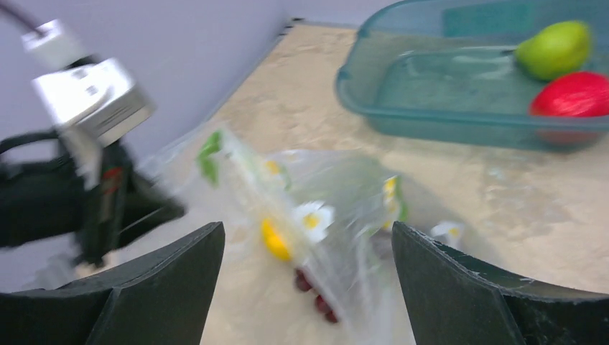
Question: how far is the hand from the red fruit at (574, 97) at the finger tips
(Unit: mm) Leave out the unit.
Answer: 355

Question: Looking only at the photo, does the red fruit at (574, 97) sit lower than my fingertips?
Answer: no

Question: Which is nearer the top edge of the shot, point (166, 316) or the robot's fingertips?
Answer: the robot's fingertips

